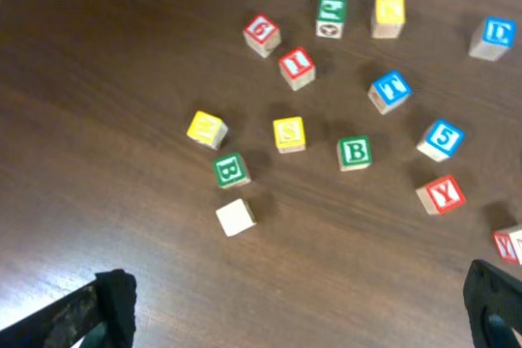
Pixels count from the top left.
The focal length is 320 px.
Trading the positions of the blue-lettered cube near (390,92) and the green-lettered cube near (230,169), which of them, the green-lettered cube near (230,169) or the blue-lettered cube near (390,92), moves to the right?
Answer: the green-lettered cube
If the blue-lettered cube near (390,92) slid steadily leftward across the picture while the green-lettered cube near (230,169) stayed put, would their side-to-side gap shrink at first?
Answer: yes
